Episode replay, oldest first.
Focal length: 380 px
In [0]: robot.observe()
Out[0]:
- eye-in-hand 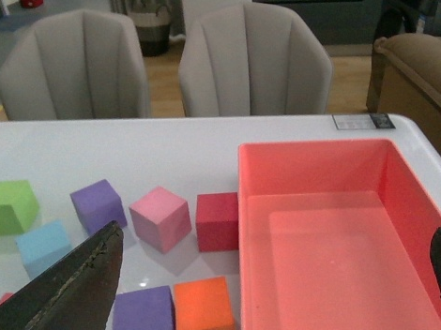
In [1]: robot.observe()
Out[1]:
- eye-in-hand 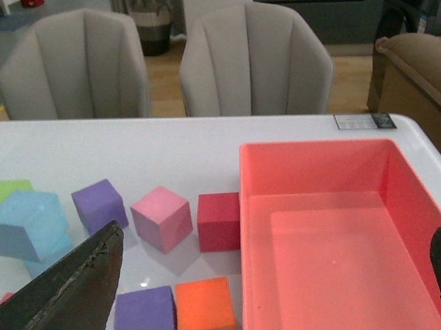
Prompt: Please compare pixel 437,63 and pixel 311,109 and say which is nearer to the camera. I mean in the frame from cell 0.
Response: pixel 311,109

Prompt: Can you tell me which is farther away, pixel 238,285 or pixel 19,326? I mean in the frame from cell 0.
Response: pixel 238,285

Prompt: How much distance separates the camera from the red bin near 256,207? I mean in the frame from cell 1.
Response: 621 mm

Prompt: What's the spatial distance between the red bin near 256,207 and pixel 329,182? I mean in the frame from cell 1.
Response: 132 mm

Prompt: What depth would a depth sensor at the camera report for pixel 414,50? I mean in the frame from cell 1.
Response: 1419 mm

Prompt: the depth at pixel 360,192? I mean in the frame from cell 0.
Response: 638 mm

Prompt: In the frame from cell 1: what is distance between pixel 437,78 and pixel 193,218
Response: 1079 mm

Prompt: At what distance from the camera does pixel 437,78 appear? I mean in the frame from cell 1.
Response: 1233 mm

